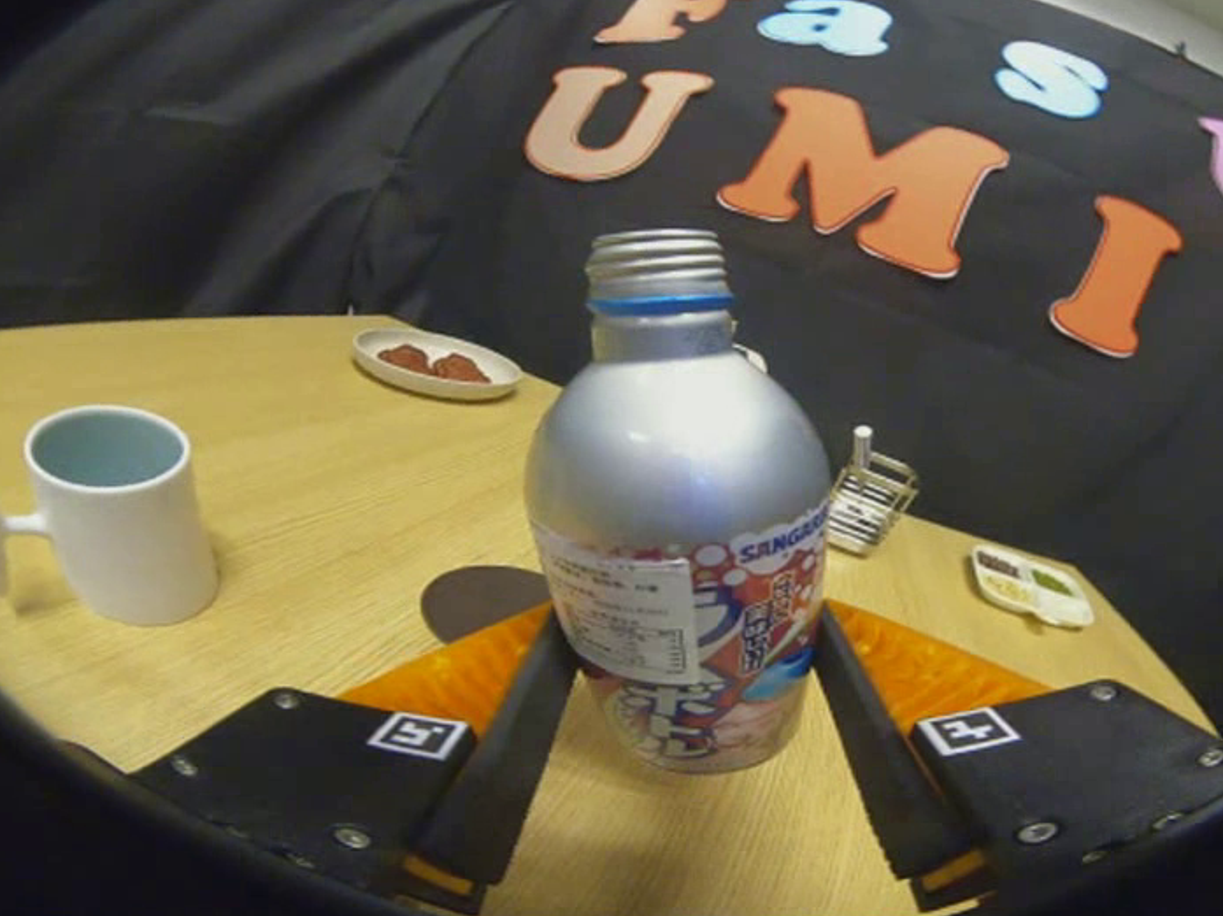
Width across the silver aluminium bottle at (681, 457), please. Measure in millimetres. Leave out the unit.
61

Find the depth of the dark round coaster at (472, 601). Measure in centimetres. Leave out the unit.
28.3

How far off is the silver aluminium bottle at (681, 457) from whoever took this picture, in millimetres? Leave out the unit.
101

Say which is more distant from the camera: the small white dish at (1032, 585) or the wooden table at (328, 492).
small white dish

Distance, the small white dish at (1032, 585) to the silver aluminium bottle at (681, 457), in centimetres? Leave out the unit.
65.3

